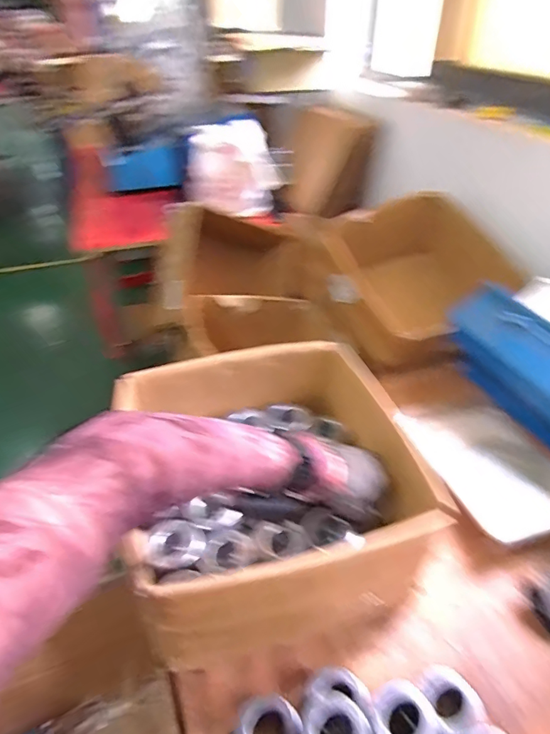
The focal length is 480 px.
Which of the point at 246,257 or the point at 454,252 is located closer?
the point at 454,252

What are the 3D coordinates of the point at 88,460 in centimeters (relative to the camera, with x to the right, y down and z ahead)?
(-12.3, 6.1, 31.3)

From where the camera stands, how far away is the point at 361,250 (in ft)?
3.65

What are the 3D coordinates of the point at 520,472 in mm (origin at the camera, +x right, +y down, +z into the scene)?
(368, 159, 715)

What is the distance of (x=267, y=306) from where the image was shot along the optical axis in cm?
118.6

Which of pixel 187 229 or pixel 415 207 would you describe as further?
pixel 187 229

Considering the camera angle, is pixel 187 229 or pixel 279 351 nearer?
pixel 279 351

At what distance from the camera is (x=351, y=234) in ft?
3.55

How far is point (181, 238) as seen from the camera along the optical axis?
1.26 metres

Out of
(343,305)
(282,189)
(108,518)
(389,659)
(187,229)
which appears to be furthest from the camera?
(282,189)

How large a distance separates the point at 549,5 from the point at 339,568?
147.3 cm

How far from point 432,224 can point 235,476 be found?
891 mm

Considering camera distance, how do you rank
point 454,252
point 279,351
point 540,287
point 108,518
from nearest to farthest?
point 108,518, point 279,351, point 540,287, point 454,252

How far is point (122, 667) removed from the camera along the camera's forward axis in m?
0.69

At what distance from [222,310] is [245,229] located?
0.26 m

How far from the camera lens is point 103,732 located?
709 mm

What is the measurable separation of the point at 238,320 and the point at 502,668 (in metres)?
0.86

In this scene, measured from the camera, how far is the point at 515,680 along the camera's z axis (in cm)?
52.4

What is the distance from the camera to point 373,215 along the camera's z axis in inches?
41.80

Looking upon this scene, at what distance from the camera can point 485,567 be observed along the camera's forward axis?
0.61 metres

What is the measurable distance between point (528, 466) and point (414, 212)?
0.61 metres

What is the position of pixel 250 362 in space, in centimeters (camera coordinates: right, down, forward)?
(-3.6, -0.7, 68.3)

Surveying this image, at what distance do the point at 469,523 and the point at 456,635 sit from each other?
5.65 inches
